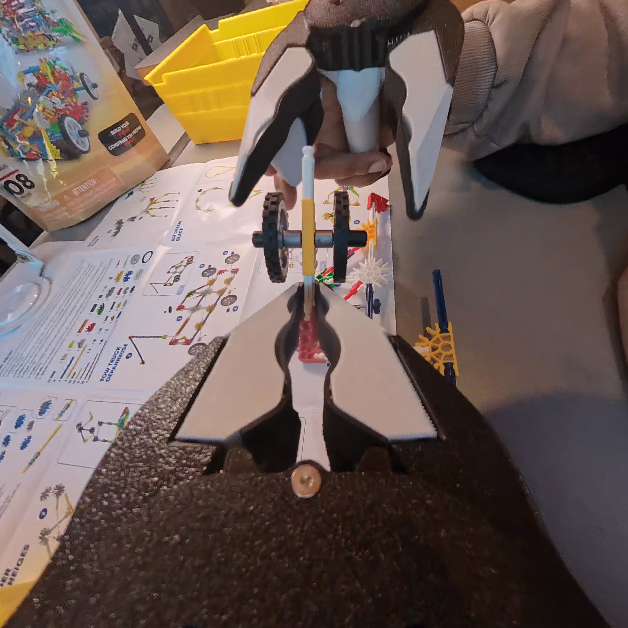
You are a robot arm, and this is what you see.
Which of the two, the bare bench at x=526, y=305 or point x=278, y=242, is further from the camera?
The bare bench at x=526, y=305
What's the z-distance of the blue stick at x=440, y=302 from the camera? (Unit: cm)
19.1 cm
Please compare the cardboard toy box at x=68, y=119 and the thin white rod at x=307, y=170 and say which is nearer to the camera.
The thin white rod
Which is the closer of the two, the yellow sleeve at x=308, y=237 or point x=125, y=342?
The yellow sleeve at x=308, y=237
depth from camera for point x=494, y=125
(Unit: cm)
23.9 cm
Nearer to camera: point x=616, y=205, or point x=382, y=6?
Point x=382, y=6
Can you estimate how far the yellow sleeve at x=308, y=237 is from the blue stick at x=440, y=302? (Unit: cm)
11.5 cm
